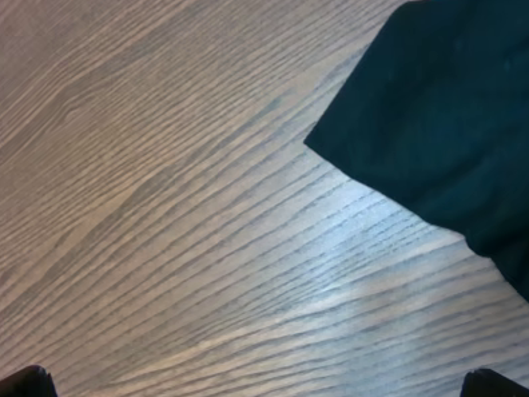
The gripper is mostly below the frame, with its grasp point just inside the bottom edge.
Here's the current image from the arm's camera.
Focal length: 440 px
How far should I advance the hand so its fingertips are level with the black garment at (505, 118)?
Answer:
14.5cm
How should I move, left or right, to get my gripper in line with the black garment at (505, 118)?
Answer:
right
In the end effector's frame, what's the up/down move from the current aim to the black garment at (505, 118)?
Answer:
3.4cm up
